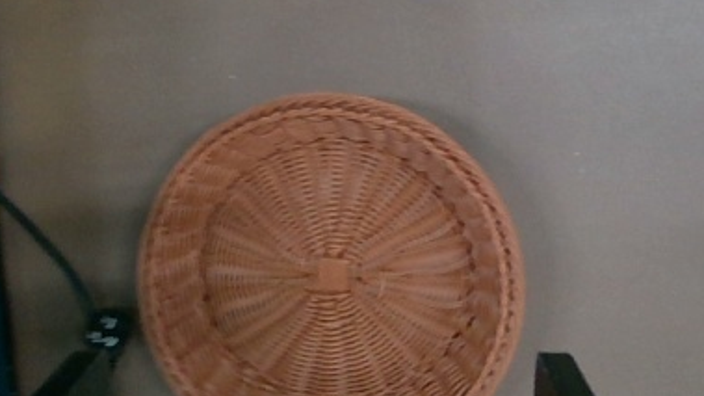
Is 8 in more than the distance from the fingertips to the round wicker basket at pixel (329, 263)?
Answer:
No.
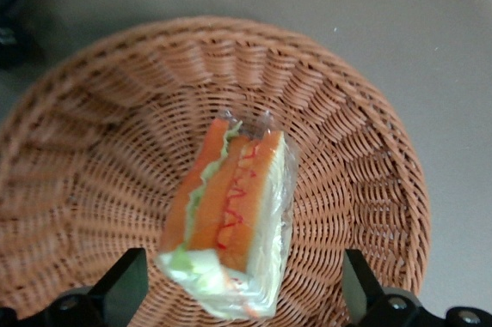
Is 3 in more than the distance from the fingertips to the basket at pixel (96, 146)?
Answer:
No.
